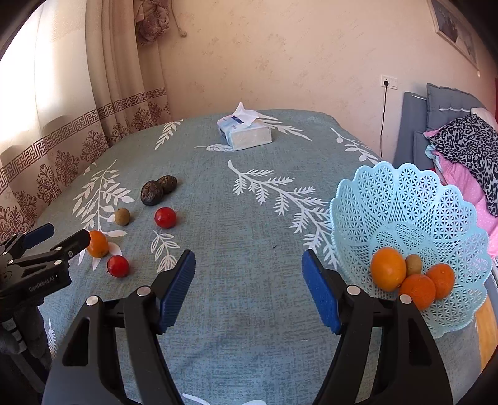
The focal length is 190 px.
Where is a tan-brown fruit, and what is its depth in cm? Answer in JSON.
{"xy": [121, 215], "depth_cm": 24.5}
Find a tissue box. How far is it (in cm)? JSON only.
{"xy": [241, 137], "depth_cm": 38.3}
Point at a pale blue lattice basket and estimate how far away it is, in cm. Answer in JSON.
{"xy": [401, 208], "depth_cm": 19.5}
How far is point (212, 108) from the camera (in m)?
1.104
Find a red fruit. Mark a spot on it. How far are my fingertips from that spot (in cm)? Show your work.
Where the fingertips would meet: pixel (248, 257), depth ~ 12.9 cm
Red fruit: pixel (165, 217), depth ~ 23.4 cm
Ahead = object depth - fingertip depth = 23.4 - 12.9 = 10.5 cm
Right of the fingertips ~ -10.7 cm
Down from the fingertips ~ -2.0 cm
Total distance = sqrt(ahead**2 + right**2 + down**2) = sqrt(10.5**2 + (-10.7)**2 + (-2.0)**2) = 15.1 cm
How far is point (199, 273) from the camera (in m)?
0.187
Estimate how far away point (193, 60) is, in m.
0.900
